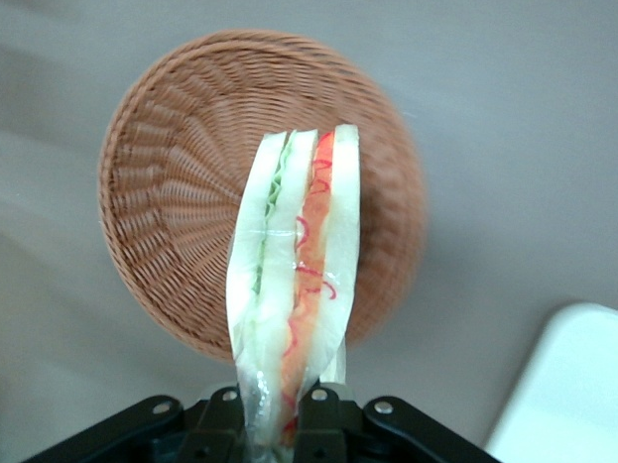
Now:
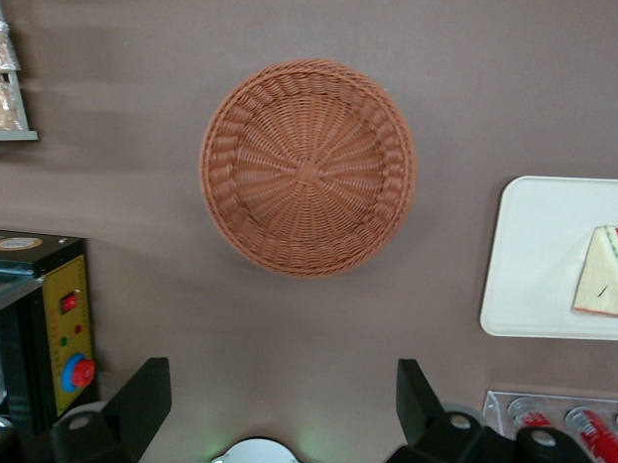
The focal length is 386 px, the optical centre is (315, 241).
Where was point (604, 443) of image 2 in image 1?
out of view
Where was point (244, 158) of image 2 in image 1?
[178, 161]
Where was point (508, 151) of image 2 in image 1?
[579, 257]
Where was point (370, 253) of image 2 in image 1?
hidden
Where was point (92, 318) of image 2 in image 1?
out of view
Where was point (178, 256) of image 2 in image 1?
[72, 268]
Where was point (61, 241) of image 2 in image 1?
out of view
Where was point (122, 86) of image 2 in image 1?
[41, 20]
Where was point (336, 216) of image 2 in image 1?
hidden
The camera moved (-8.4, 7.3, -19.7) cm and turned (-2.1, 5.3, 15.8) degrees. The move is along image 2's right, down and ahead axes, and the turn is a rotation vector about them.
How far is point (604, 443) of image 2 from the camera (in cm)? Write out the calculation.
Match in image 1: out of view, so can't triangulate
Depth ≈ 61.7 cm
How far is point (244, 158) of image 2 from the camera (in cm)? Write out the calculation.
Match in image 1: (178, 161)
Lens distortion: small
Without the rotation = (178, 161) rotated by (2.1, -5.3, -15.8) degrees = (116, 190)
Shift in x = 116 − 244 = -128 px
Pixels from centre = 116 − 315 = -199 px
Depth = (focal length × move right − pixels from centre × move ahead) / shift = (386 × (-8.4) − (-199) × (-19.7)) / (-128) = (-3242.4 − 3920.3) / (-128) = -7162.7 / (-128) = 56.0 cm
